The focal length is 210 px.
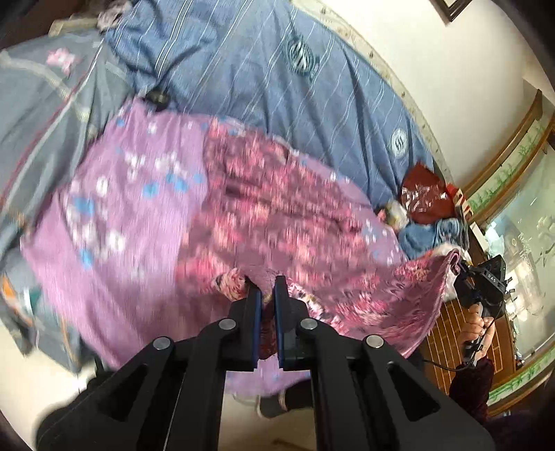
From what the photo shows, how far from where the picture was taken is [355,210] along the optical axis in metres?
0.659

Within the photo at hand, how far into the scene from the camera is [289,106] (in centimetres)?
52.6

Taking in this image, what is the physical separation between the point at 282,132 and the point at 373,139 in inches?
13.68

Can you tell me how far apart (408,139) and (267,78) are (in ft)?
2.205

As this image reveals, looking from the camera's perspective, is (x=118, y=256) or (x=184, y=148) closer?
(x=118, y=256)

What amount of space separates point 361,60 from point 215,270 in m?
0.819

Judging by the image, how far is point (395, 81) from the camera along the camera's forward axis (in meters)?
0.739

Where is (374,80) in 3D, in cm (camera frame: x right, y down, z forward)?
(39.1, -53.3, 56.8)

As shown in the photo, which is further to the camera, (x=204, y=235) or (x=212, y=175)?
(x=212, y=175)

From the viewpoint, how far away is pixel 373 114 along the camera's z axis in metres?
0.595

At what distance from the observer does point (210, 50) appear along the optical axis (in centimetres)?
38.2

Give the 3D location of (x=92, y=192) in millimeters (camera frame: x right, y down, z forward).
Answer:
(-220, -44, 200)

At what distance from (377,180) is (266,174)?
0.583 m

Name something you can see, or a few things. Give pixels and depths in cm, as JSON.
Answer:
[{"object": "blue quilt", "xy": [278, 87], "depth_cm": 48.3}, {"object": "purple flowered sheet", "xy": [114, 215], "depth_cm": 21.2}, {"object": "red plastic bag", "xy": [423, 194], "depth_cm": 77.7}, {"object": "small maroon garment", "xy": [264, 208], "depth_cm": 36.0}]

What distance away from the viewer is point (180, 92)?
417mm

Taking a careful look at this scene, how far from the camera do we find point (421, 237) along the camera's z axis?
0.760m

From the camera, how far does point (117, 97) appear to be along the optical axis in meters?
0.287

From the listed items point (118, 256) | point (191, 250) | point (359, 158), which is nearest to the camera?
point (118, 256)
